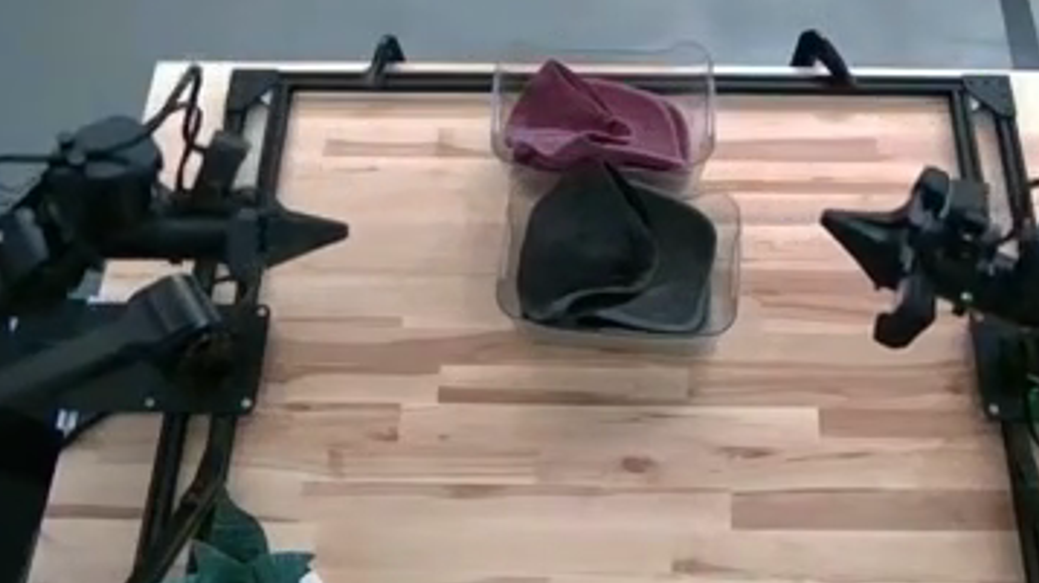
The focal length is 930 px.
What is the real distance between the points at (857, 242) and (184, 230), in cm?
57.3
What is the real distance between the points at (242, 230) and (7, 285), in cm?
18.0
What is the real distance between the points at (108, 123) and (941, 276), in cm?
68.5
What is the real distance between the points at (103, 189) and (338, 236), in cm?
19.7
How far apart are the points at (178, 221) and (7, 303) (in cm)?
13.8
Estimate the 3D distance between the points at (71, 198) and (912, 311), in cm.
65.9
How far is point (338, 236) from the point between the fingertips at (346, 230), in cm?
1.2
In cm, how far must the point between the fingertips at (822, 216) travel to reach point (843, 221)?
2.0
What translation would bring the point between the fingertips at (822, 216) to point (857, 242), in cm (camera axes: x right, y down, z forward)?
2.8, 2.3, -1.2
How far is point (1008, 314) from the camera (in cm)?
78.8
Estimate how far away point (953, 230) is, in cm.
75.7
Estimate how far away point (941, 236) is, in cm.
79.2
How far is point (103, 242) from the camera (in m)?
0.750
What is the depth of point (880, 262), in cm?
81.4
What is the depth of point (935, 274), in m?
0.788
